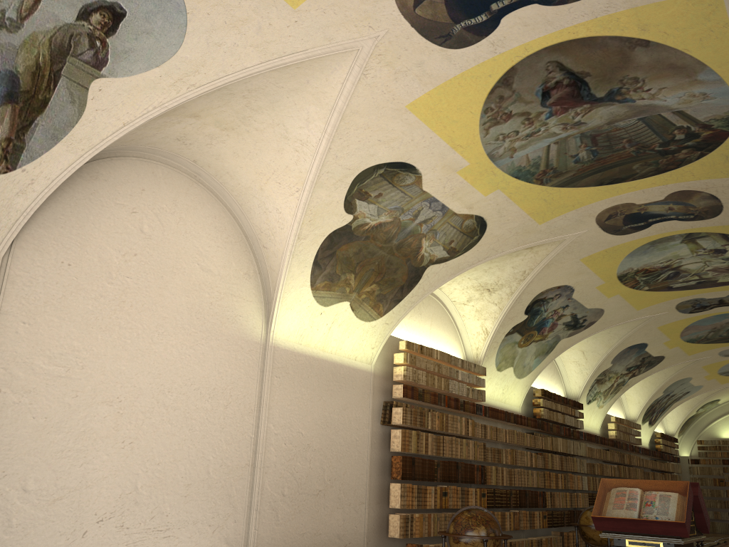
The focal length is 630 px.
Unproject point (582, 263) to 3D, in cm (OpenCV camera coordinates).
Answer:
(542, -57, 1569)

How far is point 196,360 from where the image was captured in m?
10.1

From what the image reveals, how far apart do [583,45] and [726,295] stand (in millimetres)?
13214

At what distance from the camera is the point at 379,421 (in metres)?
13.8

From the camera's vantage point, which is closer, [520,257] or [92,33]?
[92,33]

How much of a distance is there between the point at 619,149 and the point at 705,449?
30.2 meters

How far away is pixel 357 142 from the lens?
9.95 m

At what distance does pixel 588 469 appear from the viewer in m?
22.3

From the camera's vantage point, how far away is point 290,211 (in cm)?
1070

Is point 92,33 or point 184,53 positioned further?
point 184,53

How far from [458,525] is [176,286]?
242 inches

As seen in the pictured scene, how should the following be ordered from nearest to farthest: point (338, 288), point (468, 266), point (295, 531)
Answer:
point (295, 531), point (338, 288), point (468, 266)

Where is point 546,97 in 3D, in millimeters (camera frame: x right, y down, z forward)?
(2783, -2878, 9656)

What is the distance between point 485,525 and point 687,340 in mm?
16249

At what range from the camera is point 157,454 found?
925 centimetres

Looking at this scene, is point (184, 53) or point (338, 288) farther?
point (338, 288)

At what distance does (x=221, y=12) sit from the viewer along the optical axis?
7.48 metres

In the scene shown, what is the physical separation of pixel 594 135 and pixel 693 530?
6.36 m

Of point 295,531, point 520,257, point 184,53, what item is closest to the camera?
point 184,53

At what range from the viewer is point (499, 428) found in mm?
17026

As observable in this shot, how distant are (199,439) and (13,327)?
3.29 meters

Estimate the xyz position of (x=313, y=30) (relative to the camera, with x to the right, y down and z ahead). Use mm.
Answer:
(-645, -3238, 7993)

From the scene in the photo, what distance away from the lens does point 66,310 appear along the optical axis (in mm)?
8452
